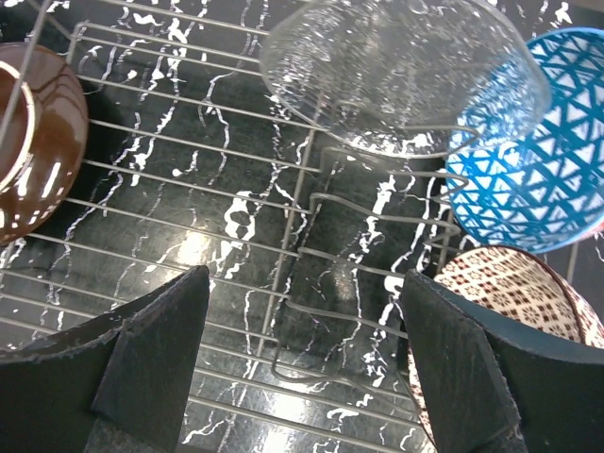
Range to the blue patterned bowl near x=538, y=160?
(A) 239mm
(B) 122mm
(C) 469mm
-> (A) 239mm
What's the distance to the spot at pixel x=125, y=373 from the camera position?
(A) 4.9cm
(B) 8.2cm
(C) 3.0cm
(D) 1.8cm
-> (B) 8.2cm
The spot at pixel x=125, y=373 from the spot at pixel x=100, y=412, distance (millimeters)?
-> 11mm
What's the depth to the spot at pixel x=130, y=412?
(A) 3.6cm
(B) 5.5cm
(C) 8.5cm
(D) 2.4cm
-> (C) 8.5cm
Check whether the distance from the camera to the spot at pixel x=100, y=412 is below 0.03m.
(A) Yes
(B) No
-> (B) No
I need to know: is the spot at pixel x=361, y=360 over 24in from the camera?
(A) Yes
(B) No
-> (B) No
